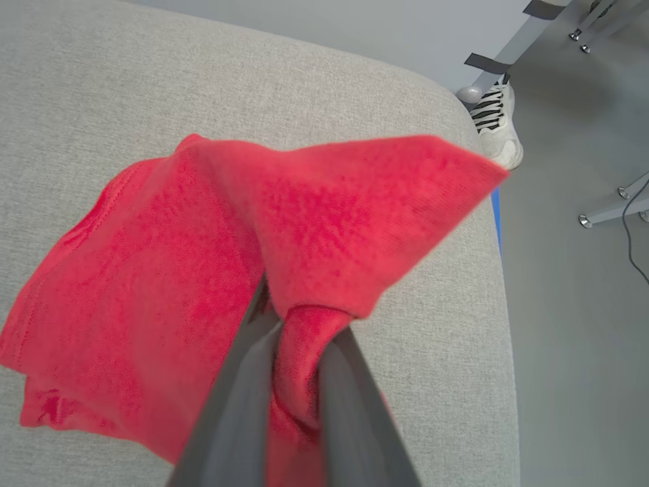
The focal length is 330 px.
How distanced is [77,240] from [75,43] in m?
0.203

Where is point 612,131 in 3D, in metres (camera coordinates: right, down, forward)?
(1.069, -0.418, 1.333)

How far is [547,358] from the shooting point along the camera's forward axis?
930 millimetres

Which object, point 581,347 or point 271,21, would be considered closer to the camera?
point 271,21

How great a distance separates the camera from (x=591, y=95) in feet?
4.587

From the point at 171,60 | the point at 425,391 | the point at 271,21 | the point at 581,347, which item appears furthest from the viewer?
the point at 581,347

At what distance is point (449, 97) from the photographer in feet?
1.304

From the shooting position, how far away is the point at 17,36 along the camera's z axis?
0.785ft

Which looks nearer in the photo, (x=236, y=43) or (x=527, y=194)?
(x=236, y=43)

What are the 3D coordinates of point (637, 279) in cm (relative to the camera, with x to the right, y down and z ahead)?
(96.1, 10.9, 111.0)

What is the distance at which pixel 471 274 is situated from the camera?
0.304 metres

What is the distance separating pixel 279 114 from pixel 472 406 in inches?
11.04

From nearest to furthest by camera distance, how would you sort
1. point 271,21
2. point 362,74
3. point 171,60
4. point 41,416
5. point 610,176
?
1. point 41,416
2. point 171,60
3. point 362,74
4. point 271,21
5. point 610,176

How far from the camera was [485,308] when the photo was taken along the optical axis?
0.973 feet

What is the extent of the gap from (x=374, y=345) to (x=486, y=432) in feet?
0.345

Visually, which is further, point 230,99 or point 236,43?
point 236,43

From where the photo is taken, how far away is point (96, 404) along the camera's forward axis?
0.144 m

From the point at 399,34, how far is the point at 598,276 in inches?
38.80

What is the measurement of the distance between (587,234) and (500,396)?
110.3 centimetres

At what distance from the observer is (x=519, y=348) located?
2.992 ft

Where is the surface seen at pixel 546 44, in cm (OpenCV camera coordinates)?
(88.8, -80.0, 140.7)

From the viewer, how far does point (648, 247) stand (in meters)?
1.207

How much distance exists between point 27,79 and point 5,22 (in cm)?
7.7
